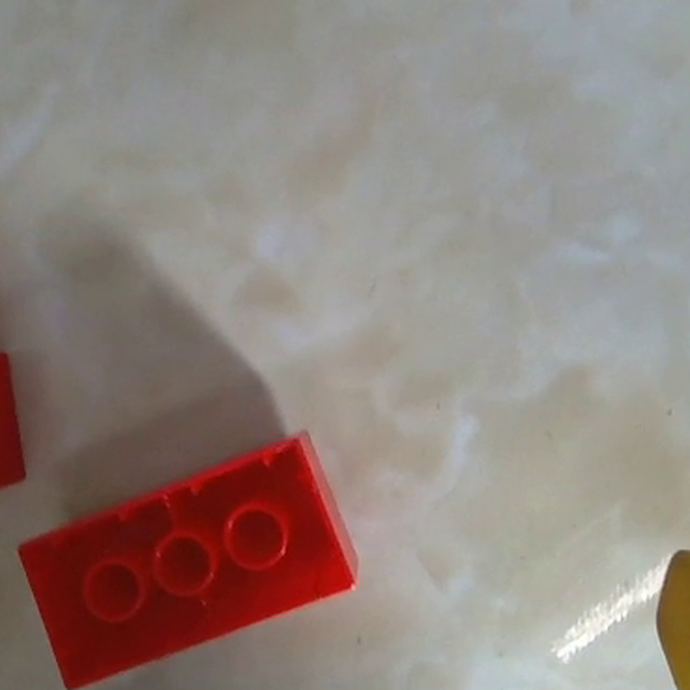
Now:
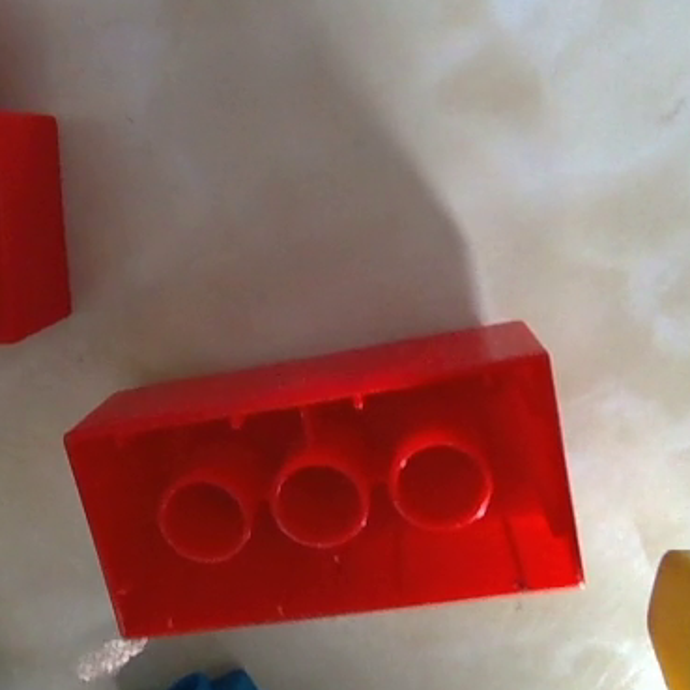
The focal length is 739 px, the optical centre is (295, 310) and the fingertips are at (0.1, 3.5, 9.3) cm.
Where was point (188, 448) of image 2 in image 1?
[98, 543]
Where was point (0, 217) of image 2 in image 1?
out of view
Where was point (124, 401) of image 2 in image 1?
[59, 525]
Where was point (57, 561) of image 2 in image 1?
[28, 672]
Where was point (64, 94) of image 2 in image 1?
[11, 337]
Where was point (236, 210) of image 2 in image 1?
[123, 391]
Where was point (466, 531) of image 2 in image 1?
[278, 566]
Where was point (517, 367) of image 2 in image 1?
[284, 449]
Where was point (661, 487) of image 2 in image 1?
[429, 529]
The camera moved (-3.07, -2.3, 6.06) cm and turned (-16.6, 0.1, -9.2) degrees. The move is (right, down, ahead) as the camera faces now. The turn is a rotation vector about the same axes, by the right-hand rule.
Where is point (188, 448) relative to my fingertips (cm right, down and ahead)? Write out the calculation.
Match in image 1: (98, 543)
Lens distortion: small
With the camera's turn undone = (98, 543) rotated by (16.6, -0.1, 9.2) degrees = (88, 290)
Disparity in y = 290 - 448 = -158 px
Pixels from centre = 290 - 310 = -20 px
Depth = (focal length × move down - pixels from centre × move ahead) / disparity = (739 × (-2.3) - (-20) × 6.06) / (-158) = (-1699.7 - (-121.2)) / (-158) = -1578.5 / (-158) = 10.0 cm
Right of the camera = (x - centre x) × depth / focal length = (188 - 295) × 10.0 / 739 = -1.4 cm
Down from the camera = (y - centre y) × depth / focal length = (448 - 310) × 10.0 / 739 = 1.9 cm
From the fingertips = (right, down, depth) - fingertips = (-1.4, 1.9, 10.0) - (0.1, 3.5, 9.3) = (-1.5, -1.6, 0.7) cm
If I closed now, would that point be between the fingertips? maybe
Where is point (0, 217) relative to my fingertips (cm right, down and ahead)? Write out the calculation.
Match in image 1: out of view, so can't triangulate
Estimated depth ≈ 9.7 cm
Right of the camera = (x - centre x) × depth / focal length = (0 - 295) × 9.7 / 739 = -3.9 cm
Down from the camera = (y - centre y) × depth / focal length = (217 - 310) × 9.7 / 739 = -1.2 cm
From the fingertips = (right, down, depth) - fingertips = (-3.9, -1.2, 9.7) - (0.1, 3.5, 9.3) = (-4.0, -4.7, 0.4) cm
If I closed now, would that point be between the fingertips? no
